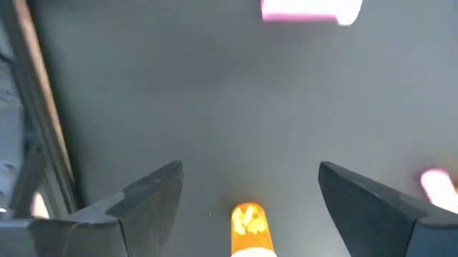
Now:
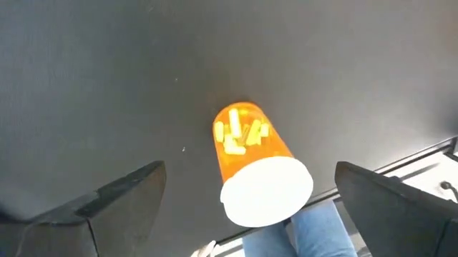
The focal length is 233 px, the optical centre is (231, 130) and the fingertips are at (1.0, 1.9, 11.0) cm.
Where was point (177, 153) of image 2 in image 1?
[202, 215]
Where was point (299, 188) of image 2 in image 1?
out of view
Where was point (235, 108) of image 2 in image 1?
[252, 205]
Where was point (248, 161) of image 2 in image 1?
[247, 245]
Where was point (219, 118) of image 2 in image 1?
[240, 207]
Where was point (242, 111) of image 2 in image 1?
[254, 210]
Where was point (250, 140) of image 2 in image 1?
[250, 228]
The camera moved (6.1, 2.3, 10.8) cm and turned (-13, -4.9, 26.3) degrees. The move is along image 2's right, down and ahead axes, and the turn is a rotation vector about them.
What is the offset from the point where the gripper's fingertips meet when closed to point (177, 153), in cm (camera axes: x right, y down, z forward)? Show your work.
Match in image 1: (202, 215)
Lens distortion: small
With the camera's turn undone = (202, 215) rotated by (13, 4.9, -26.3) degrees = (249, 160)
Parallax in x = 249 - 177 = 72 px
Pixels from centre = 249 - 231 = 18 px
Depth = (focal length * move right - pixels from centre * move ahead) / parallax = (233 * 6.1 - 18 * 10.8) / 72 = (1421.3 - 194.4) / 72 = 1226.9 / 72 = 17.0 cm
Right of the camera = (x - centre x) * depth / focal length = (177 - 231) * 17.0 / 233 = -3.9 cm
Down from the camera = (y - centre y) * depth / focal length = (153 - 130) * 17.0 / 233 = 1.7 cm
From the fingertips = (right, down, depth) - fingertips = (-3.9, 1.7, 17.0) - (1.0, 1.9, 11.0) = (-4.9, -0.2, 6.0) cm
Would the fingertips close on that exact spot? no
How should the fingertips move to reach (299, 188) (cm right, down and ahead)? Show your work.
Match in image 1: out of view, so can't triangulate
Depth by eye: about 11.9 cm
Right of the camera = (x - centre x) * depth / focal length = (299 - 231) * 11.9 / 233 = 3.5 cm
Down from the camera = (y - centre y) * depth / focal length = (188 - 130) * 11.9 / 233 = 3.0 cm
From the fingertips = (right, down, depth) - fingertips = (3.5, 3.0, 11.9) - (1.0, 1.9, 11.0) = (2.5, 1.1, 0.9) cm
Would the fingertips close on that exact spot? maybe
